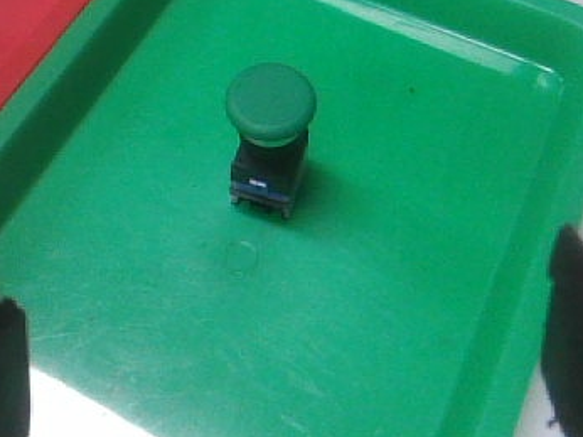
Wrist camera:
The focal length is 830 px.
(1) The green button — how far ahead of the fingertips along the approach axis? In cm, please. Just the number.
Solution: 22.1
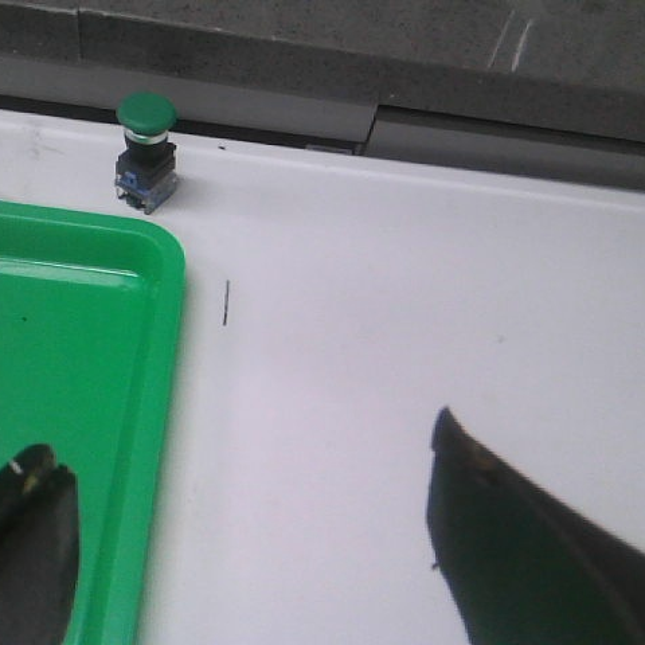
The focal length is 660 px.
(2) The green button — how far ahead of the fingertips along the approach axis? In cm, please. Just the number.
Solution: 34.5
